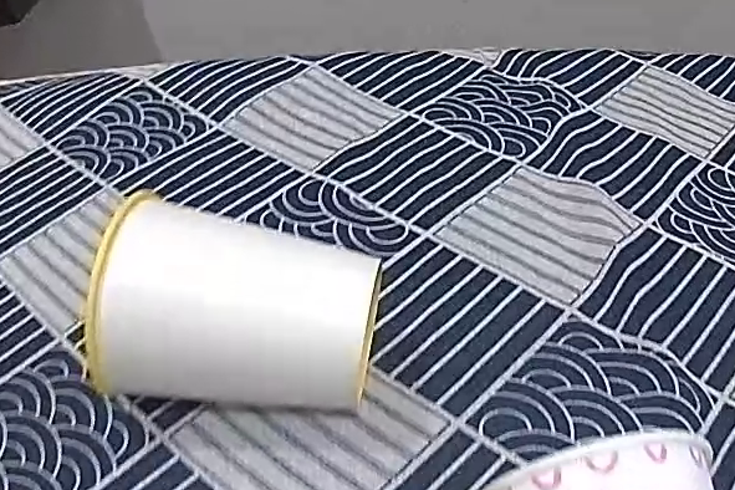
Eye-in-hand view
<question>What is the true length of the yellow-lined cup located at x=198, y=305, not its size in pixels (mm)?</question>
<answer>93</answer>
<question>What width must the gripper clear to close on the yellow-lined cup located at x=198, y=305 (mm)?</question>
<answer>61</answer>
